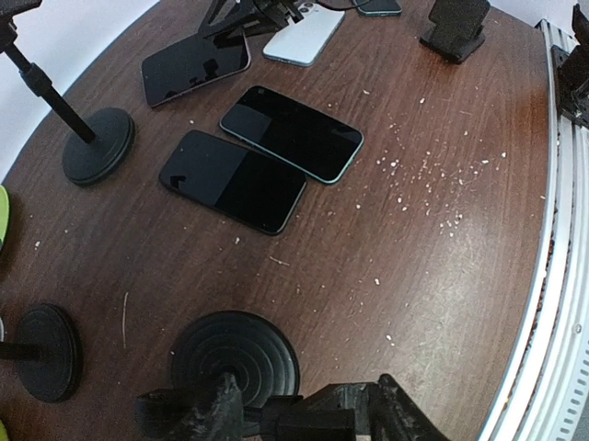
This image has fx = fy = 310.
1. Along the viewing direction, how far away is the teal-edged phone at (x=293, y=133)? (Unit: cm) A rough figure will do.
31cm
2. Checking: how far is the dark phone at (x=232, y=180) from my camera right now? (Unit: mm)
296mm
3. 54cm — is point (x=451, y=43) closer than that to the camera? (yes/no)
yes
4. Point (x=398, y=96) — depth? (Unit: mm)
332mm
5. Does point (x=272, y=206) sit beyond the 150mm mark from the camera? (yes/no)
yes
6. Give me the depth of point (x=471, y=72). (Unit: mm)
348mm
